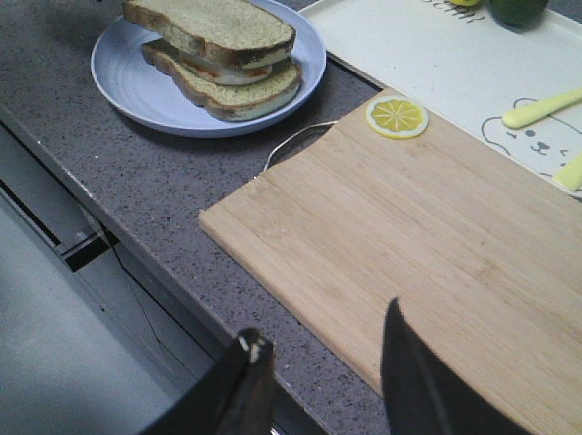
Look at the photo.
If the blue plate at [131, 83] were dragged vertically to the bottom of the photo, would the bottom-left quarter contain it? Yes.
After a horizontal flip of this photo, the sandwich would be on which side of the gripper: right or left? Right.
